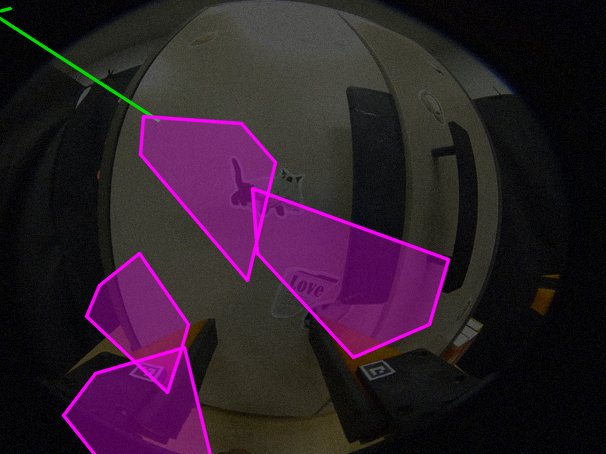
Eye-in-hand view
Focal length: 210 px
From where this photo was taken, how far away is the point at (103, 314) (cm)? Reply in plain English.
Close to 46.9 cm.
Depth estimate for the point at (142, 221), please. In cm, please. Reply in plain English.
Estimated at 13.2 cm.
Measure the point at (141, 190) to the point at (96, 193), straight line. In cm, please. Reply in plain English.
roughly 70.4 cm
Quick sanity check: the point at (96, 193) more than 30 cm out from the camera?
yes
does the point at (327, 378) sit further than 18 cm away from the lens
no
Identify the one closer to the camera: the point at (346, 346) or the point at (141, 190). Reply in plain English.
The point at (346, 346), it seems.
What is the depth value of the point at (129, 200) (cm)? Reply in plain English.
Looks like 12.8 cm.
